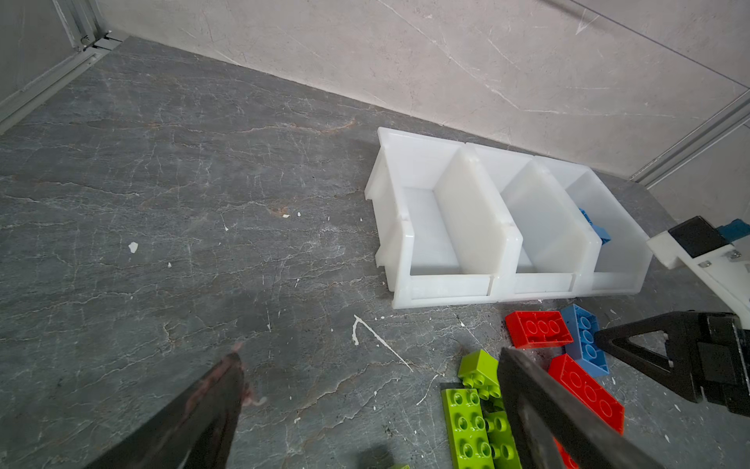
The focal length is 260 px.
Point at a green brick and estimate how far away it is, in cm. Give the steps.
Location: (465, 421)
Edge pixels: (447, 432), (485, 426)
Size in pixels = √((485 − 447)² + (432 − 426)²) = 38 px
Real size ≈ 3.2 cm
Distance = focal length × real size / size in pixels = 260 × 3.2 / 38 = 21.9 cm
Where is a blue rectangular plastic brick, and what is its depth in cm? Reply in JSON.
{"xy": [582, 323], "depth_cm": 30.0}
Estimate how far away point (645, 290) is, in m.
0.414
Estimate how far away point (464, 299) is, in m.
0.261
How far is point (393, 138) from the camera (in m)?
0.303
